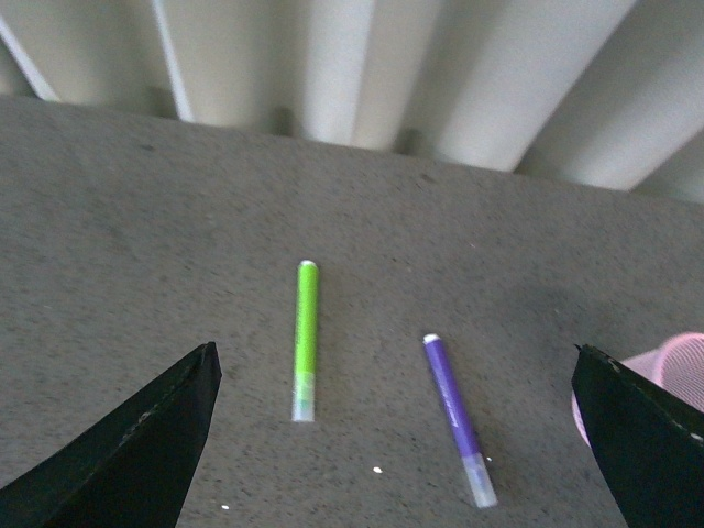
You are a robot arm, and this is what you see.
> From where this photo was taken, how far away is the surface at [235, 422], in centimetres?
about 32.3 cm
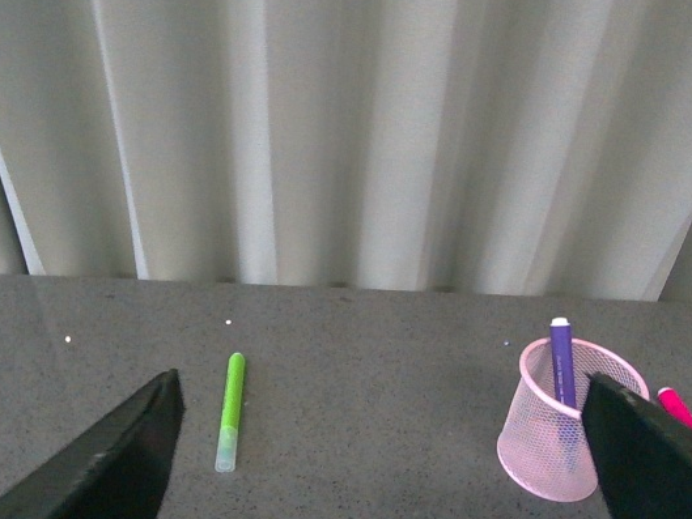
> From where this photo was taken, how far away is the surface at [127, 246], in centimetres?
about 66.2 cm
